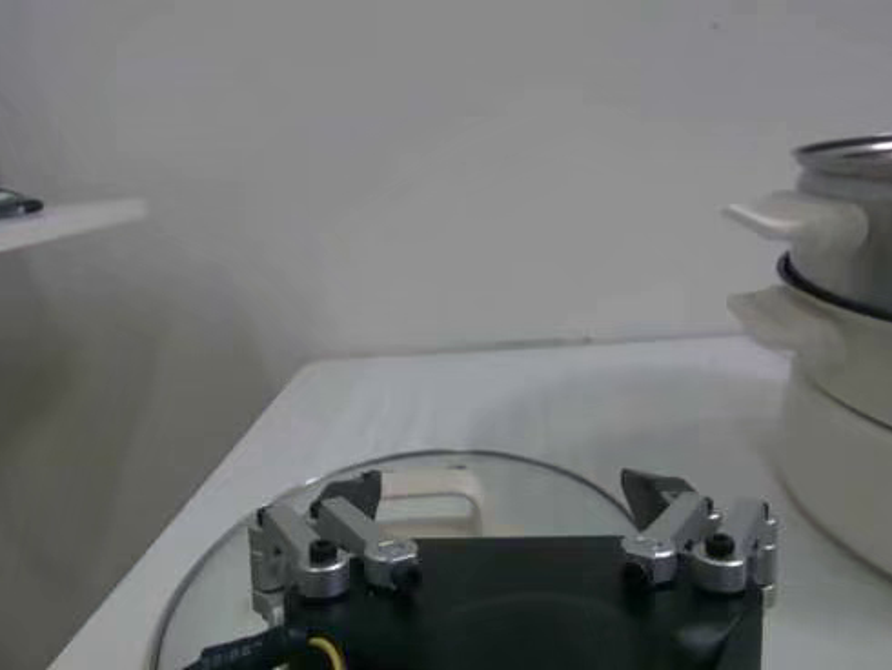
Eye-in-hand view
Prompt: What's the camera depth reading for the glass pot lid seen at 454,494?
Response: 32.7 cm

